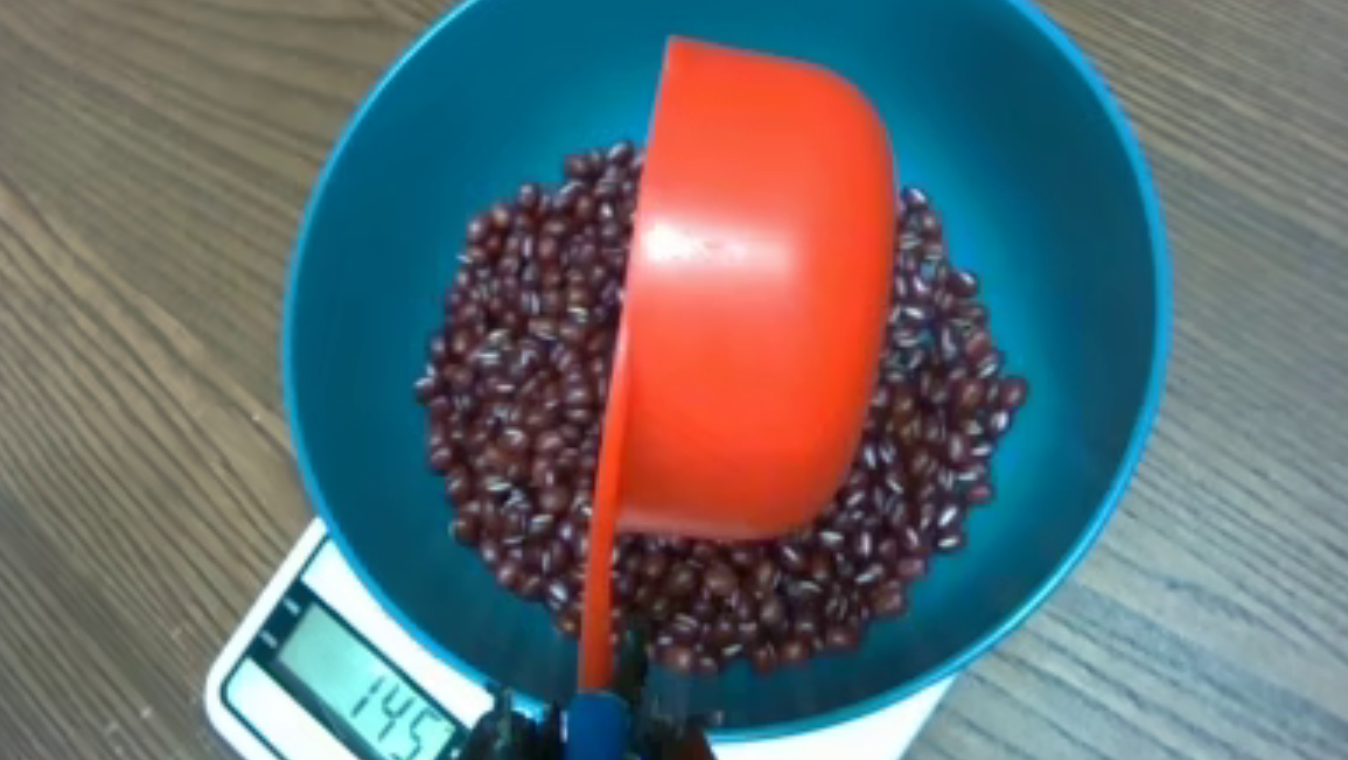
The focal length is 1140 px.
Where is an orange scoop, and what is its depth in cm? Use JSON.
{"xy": [754, 313], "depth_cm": 12.2}
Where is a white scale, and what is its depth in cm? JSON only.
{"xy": [341, 709], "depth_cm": 29.2}
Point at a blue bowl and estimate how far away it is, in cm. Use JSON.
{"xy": [519, 85], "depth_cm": 26.7}
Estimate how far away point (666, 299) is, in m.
0.121
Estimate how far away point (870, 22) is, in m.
0.250
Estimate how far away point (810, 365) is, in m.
0.124
